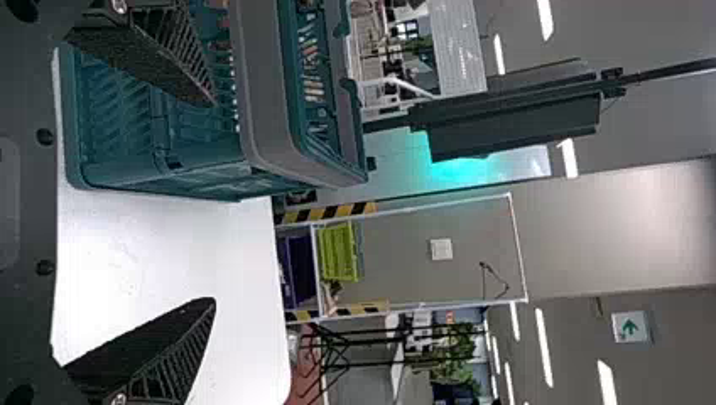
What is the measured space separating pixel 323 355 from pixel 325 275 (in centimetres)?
134.0

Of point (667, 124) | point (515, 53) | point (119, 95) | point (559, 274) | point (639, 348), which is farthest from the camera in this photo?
point (515, 53)

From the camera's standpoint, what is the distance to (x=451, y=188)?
2.320 meters

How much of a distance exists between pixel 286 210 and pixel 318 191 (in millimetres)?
253

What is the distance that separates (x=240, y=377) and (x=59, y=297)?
348 millimetres

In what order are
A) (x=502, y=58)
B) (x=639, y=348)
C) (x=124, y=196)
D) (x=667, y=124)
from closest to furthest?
(x=124, y=196) < (x=667, y=124) < (x=639, y=348) < (x=502, y=58)

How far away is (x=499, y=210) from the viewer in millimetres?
2228

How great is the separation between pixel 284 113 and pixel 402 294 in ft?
6.952

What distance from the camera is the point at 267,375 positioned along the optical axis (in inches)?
27.44

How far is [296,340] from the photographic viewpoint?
2.379m

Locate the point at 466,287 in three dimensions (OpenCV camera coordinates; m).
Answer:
(0.630, 0.530, 2.231)

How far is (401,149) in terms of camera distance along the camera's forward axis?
2.389 meters

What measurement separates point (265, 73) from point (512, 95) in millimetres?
1406

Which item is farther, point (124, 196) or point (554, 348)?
point (554, 348)

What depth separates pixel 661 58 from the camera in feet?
7.639

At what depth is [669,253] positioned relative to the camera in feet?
6.633

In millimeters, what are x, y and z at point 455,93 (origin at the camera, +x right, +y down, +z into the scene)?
(397, -465, 1586)

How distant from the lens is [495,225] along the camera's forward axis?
222.6cm

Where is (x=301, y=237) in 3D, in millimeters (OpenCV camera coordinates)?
(-364, 213, 2158)

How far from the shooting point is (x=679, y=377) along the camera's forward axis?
2.491m

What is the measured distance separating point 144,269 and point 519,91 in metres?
1.499

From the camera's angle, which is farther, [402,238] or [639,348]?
[639,348]

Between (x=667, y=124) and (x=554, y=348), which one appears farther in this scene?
(x=554, y=348)
